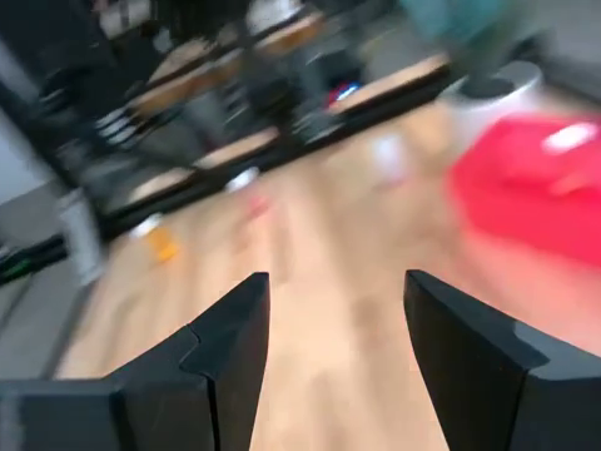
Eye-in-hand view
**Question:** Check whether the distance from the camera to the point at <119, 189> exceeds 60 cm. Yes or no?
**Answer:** Yes.

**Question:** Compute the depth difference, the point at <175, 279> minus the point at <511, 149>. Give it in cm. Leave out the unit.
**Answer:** 12.0

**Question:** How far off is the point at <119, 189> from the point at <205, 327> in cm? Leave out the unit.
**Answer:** 80.0

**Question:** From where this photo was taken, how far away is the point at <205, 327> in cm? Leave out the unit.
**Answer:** 7.5

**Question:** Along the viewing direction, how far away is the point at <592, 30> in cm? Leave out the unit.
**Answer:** 241.5

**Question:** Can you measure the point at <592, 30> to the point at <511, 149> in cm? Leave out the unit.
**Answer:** 273.3

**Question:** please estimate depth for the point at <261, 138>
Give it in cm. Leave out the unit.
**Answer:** 79.9

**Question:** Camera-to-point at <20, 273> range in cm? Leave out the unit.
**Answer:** 75.7

